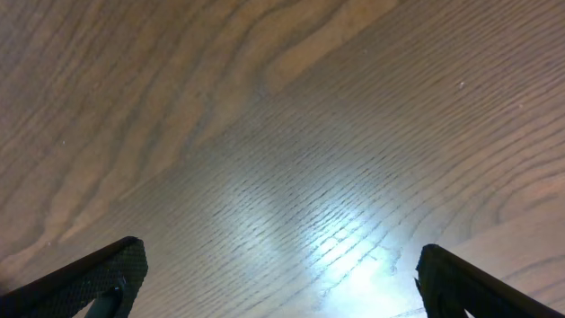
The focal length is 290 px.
- Determine whether the point at 454,152 is positioned at a distance of less than 10 cm from the camera.
- no
- Ranking the point at 97,183 and the point at 308,97 by distance from the camera, which comes out farther?
- That's the point at 97,183.
- For this image, is the point at 541,98 less than 9 cm away from the camera?
- no
- how far away is the point at 454,152 from the point at 449,24
Use centimeters.
- 8.3 cm or so.
- i need the depth for the point at 449,24
Use centimeters.
- Somewhere near 17.7 cm.
- Quick one: depth of the point at 54,94 (centimeters)?
- Its depth is about 20.6 cm.
- Find the distance between the point at 339,62 and the camera. Use centimeters.
- Close to 18.8 cm.
